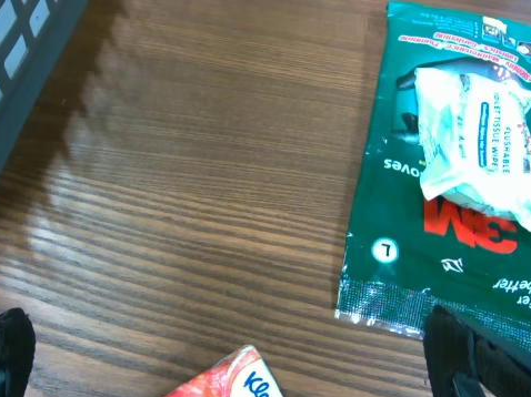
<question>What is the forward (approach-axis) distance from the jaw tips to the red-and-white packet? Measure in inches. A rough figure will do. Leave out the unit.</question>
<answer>2</answer>
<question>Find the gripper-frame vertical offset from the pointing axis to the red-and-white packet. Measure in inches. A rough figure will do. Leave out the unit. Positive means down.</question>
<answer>3</answer>
